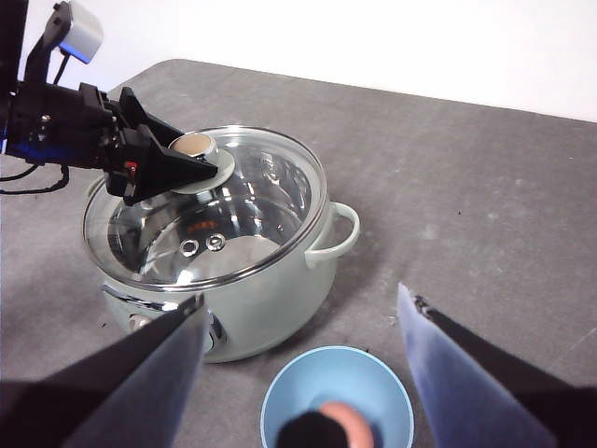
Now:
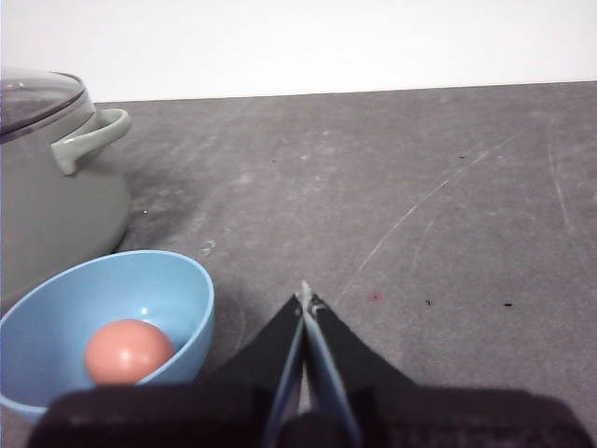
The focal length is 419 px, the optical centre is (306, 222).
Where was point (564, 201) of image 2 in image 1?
out of view
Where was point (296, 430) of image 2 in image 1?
on the gripper
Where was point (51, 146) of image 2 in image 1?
[305, 252]
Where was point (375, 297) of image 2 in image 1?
hidden
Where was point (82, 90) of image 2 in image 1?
[325, 191]
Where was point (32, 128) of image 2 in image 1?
[297, 243]
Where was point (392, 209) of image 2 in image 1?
[573, 323]
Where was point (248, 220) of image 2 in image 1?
[430, 292]
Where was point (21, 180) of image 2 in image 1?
[283, 281]
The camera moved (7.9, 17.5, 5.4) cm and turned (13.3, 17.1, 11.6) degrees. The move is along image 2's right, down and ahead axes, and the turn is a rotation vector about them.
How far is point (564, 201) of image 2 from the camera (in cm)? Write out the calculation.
In image 1: out of view, so can't triangulate
Estimated depth ~ 39.2 cm
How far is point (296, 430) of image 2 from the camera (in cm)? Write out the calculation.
In image 1: it moves with the camera, so can't triangulate
Estimated depth ~ 7.3 cm
